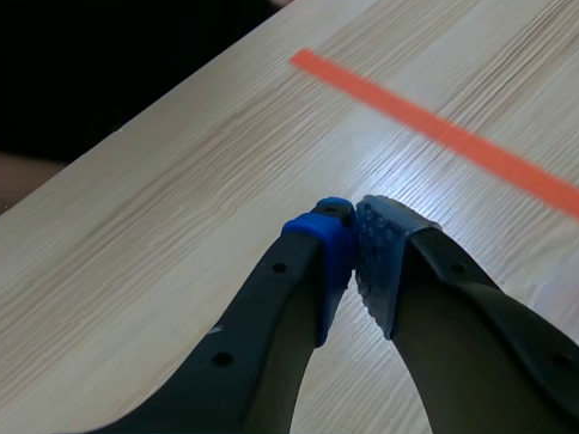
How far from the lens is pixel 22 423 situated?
27.8 centimetres

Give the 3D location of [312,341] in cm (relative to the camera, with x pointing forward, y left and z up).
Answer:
(9.5, -0.5, -2.5)

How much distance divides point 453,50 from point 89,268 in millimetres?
309

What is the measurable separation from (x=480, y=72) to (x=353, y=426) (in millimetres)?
254

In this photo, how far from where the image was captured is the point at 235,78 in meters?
0.396

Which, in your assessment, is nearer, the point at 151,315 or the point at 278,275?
the point at 278,275

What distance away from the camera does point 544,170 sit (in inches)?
10.82

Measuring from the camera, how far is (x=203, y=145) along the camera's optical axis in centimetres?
36.2

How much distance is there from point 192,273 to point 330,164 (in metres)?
0.116

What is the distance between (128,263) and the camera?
0.320 meters

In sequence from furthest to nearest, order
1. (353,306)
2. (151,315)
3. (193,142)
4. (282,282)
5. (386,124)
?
(193,142) > (386,124) > (151,315) > (353,306) > (282,282)

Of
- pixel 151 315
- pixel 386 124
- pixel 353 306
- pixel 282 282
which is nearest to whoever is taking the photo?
pixel 282 282

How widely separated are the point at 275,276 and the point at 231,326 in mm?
14

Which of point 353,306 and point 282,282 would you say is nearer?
point 282,282

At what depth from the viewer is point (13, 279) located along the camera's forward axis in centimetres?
33.9

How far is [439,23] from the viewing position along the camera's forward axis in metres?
0.370

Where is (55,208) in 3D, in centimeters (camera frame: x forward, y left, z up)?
(36.6, 17.7, 0.7)

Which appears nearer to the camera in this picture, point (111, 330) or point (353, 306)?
point (353, 306)

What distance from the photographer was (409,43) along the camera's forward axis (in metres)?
0.365

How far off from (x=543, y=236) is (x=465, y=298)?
0.215m

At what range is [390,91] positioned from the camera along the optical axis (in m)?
0.342

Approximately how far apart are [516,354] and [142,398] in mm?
249

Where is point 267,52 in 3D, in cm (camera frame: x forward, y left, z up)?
(40.4, 1.9, 14.3)
